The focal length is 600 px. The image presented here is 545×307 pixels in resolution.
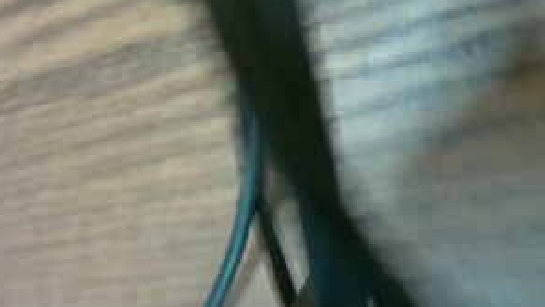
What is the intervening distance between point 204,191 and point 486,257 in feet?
0.258

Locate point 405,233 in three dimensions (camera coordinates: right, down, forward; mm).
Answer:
(34, 20, 153)

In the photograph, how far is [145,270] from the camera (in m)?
0.188

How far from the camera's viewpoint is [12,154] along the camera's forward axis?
0.655 feet

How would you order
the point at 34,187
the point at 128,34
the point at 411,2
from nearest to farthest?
the point at 411,2, the point at 128,34, the point at 34,187

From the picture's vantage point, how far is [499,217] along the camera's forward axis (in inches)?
5.58

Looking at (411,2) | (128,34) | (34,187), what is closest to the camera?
(411,2)

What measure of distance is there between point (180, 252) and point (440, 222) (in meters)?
0.076

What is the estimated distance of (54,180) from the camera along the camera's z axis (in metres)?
0.195

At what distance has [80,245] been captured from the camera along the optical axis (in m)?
0.196

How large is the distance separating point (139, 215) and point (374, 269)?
0.232ft

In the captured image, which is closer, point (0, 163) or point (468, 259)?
point (468, 259)

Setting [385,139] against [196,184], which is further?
[196,184]

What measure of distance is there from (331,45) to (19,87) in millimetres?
101

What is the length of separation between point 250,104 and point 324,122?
0.070 ft

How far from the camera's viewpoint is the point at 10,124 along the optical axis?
0.198m

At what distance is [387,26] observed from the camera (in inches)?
5.64

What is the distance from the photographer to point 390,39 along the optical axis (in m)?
0.144

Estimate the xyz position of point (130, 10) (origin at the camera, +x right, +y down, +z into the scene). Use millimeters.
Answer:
(-39, -40, 172)

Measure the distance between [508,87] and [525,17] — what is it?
0.017 m

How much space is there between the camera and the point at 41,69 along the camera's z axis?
0.619 feet

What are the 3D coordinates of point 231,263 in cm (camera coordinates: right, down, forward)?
(-1.0, 3.0, 17.5)

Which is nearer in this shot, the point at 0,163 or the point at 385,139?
the point at 385,139
